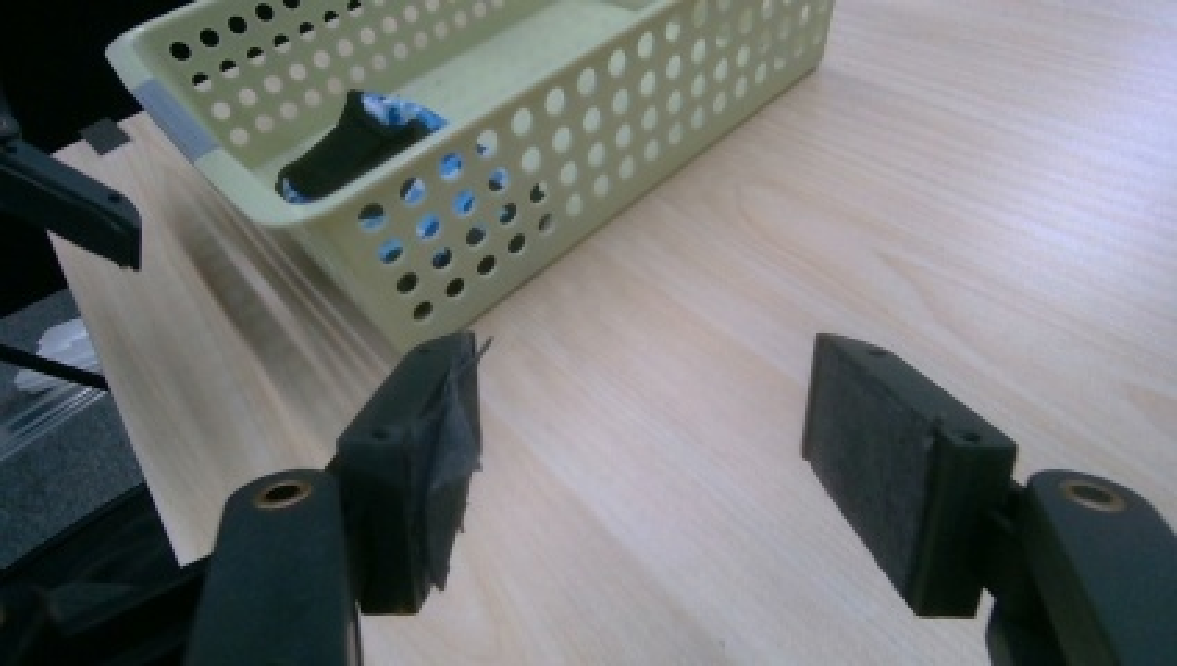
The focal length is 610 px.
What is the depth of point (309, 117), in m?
0.343
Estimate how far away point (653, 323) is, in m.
0.229
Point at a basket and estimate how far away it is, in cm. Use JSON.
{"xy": [584, 154], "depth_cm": 23.0}
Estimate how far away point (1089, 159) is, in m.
0.245
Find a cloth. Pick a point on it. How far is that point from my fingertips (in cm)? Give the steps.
Where the fingertips would meet: pixel (635, 368), depth ~ 11.2 cm
Cloth: pixel (353, 137), depth ~ 28.1 cm
Forward = object depth - fingertip depth = 28.1 - 11.2 = 16.9 cm
Right of the fingertips ~ -11.8 cm
Down from the fingertips ~ -9.8 cm
Straight-line distance = sqrt(forward**2 + right**2 + down**2) = sqrt(16.9**2 + (-11.8)**2 + (-9.8)**2) = 22.8 cm
